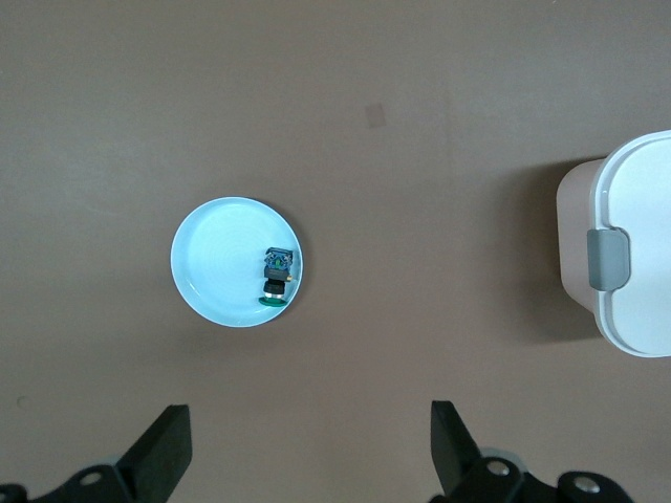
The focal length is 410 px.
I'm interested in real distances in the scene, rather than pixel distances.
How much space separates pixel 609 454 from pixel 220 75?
790mm

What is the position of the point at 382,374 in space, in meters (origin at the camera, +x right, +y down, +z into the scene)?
(0.064, 0.176, 0.603)

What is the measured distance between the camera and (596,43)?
0.517m

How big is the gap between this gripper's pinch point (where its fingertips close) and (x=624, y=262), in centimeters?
39.2

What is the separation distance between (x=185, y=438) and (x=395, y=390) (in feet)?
1.641

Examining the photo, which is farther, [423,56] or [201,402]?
[201,402]

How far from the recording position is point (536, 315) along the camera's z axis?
581 mm

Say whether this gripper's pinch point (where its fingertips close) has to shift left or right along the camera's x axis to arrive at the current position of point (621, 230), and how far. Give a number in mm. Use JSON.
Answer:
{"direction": "right", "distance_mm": 295}

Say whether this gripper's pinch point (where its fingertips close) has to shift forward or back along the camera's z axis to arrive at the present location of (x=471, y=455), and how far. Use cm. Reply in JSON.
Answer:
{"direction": "back", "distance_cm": 5.1}

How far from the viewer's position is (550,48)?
0.520 meters

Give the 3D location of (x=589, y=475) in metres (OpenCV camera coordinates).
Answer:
(0.061, 0.053, 0.098)

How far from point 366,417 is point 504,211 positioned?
36.4cm

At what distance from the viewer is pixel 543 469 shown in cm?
62.1

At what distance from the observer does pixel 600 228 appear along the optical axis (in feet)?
1.351

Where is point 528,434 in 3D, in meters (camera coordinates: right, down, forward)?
(0.289, 0.271, 0.612)

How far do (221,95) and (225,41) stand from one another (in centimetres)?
6.9

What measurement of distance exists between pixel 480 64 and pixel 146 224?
0.504 metres

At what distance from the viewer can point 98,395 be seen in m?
0.622

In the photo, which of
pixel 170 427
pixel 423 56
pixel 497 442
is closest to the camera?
pixel 170 427

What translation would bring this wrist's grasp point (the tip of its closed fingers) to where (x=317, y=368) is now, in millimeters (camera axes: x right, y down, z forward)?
(-22, 105, 440)

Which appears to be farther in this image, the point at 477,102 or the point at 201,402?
the point at 201,402

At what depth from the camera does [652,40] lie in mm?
515

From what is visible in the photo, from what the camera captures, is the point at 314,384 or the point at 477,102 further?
the point at 314,384

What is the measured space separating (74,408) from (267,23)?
2.084 feet

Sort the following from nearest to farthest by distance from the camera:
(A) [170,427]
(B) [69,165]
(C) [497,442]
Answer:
(A) [170,427]
(B) [69,165]
(C) [497,442]

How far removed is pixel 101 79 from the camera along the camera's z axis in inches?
21.35

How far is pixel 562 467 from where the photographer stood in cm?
61.9
